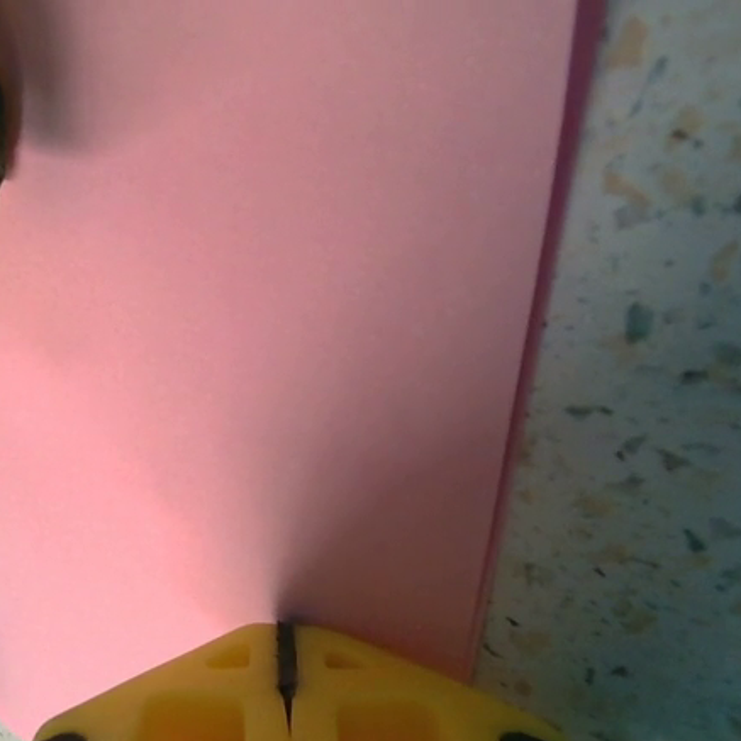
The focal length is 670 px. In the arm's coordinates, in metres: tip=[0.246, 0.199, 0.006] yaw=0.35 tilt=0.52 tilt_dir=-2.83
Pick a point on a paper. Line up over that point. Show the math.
Paper: at (246, 339)
Going straight down, the gripper lands at: (296, 654)
Gap right in the picture ≈ -0.007 m
Gap up in the picture ≈ 0.046 m
Picture right, in the arm's axes = (cos(yaw), sin(yaw)) = (cos(0.35), sin(0.35)) = (0.939, 0.343)
Picture up, in the arm's axes = (-sin(yaw), cos(yaw)) = (-0.343, 0.939)
Move = gap right × picture right + gap up × picture up = -0.007 × (0.939, 0.343) + 0.046 × (-0.343, 0.939) = (-0.022, 0.041) m
Target = tip + move = (0.246, 0.199) + (-0.022, 0.041) = (0.224, 0.240) m
Distance to move = √((-0.022)² + 0.041²) = 0.047 m
Lined up before the move (within 0.02 m)? 0.047 ≥ 0.02, so no
